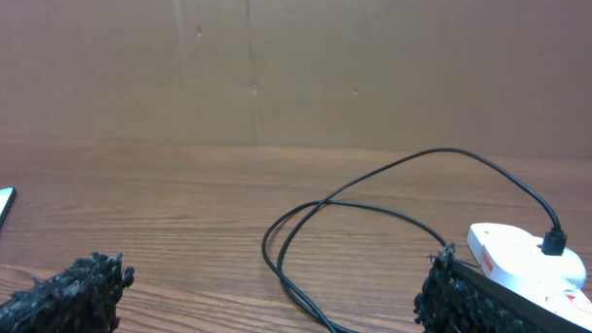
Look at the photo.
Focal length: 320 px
1. If the gripper were to line up with the white adapter located at column 545, row 277, would it shift left or right?
(A) left
(B) right
(B)
2. Along the gripper's forward direction, how far do the fingertips have left to the white adapter located at column 545, row 277?
(A) 246 millimeters
(B) 1059 millimeters
(C) 118 millimeters
(D) 510 millimeters
(C)
3. how far is the white adapter located at column 545, row 277 off the gripper line vertically in the hand cam
(A) up by 123 millimeters
(B) down by 123 millimeters
(B)
